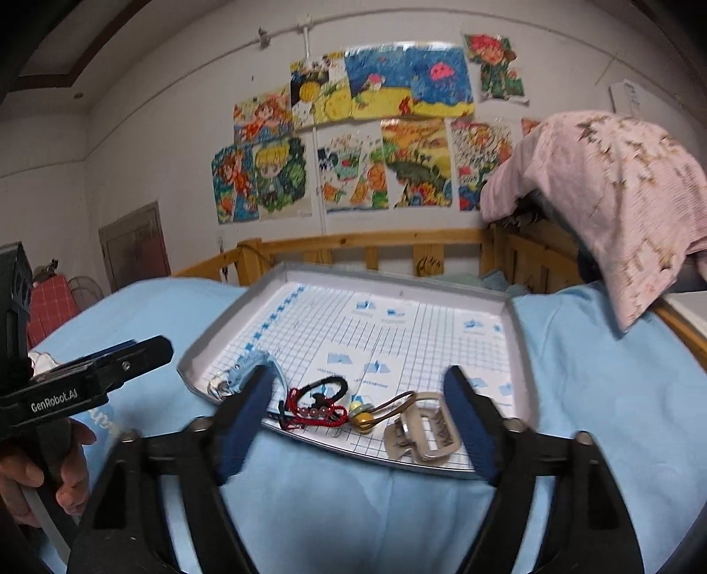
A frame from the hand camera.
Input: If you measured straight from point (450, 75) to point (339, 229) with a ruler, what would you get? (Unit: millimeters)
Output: 826 mm
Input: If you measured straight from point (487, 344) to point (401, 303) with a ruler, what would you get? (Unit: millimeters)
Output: 133 mm
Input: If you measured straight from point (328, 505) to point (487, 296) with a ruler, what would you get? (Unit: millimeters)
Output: 315 mm
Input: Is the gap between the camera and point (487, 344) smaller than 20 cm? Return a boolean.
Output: false
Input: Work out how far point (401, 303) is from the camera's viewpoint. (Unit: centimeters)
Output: 37.7 cm
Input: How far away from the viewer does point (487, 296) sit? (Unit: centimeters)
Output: 34.3 cm
